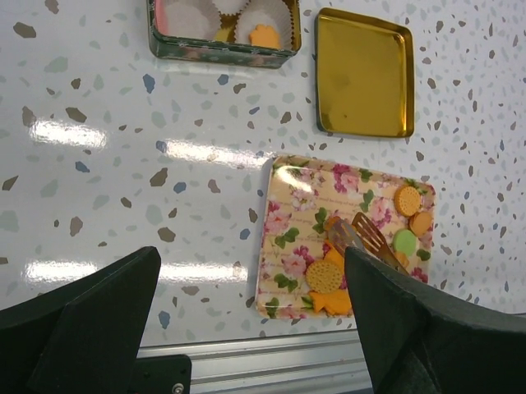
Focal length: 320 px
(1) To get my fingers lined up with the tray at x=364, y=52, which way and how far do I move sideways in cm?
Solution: right: 15.7 centimeters
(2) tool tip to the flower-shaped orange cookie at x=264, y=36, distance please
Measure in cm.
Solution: 33.7 centimeters
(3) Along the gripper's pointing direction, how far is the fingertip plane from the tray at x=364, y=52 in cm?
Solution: 40.6 centimeters
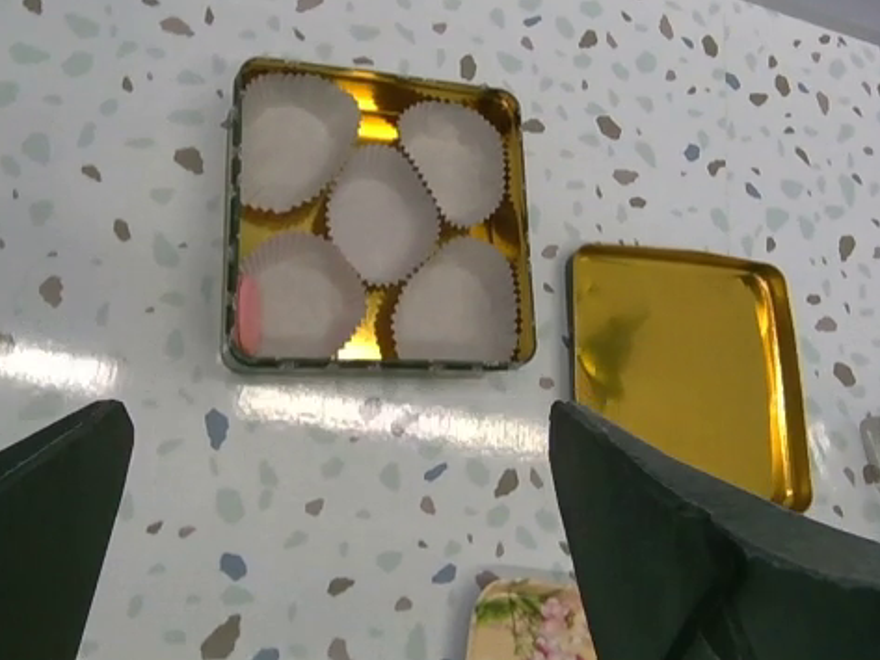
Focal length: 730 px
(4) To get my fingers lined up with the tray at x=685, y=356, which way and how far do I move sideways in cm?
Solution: right: 22.1 centimeters
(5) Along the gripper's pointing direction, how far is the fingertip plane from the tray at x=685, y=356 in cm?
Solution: 21.5 centimeters
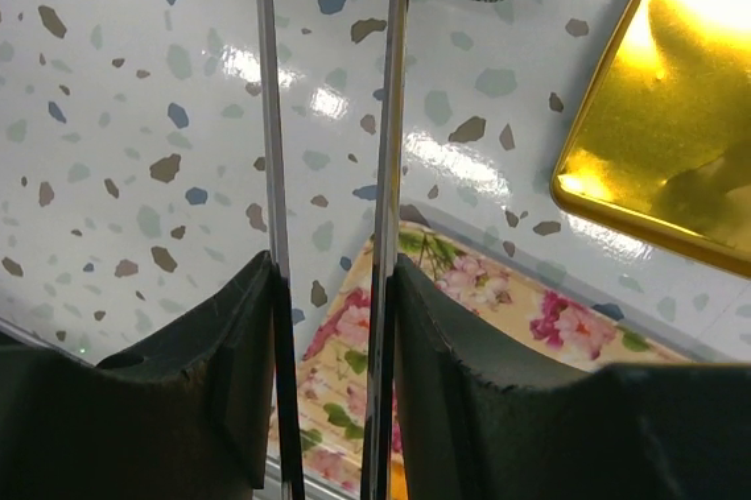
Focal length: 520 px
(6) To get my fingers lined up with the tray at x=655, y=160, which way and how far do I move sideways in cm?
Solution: right: 15.5 centimeters
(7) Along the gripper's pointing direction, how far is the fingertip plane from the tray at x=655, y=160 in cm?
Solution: 9.4 centimeters
